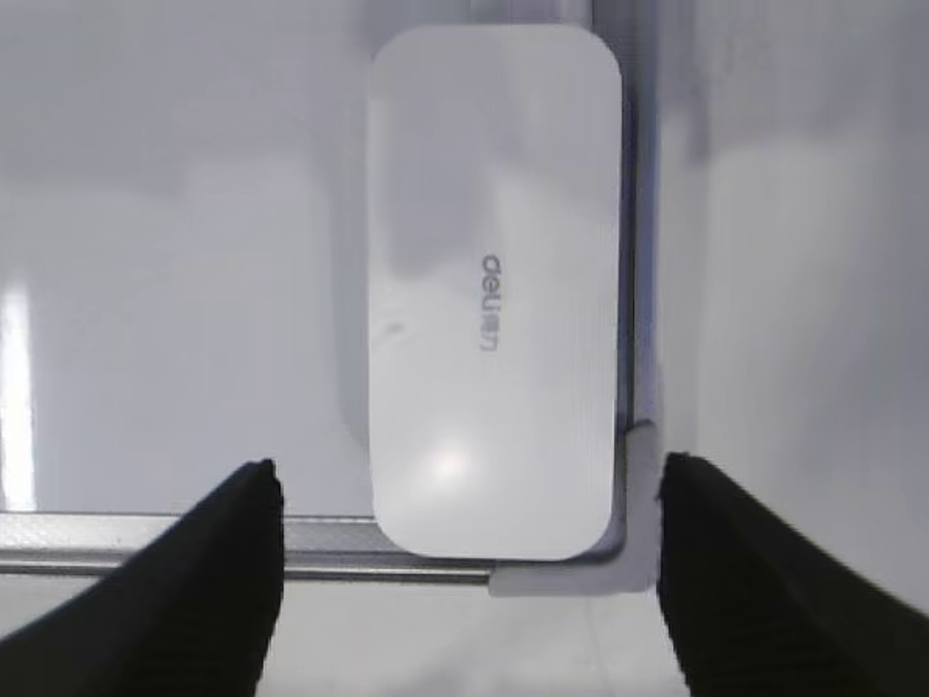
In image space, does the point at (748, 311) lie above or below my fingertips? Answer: above
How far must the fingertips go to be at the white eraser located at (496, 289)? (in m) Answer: ~0.081 meters
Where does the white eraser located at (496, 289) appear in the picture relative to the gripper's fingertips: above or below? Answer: above
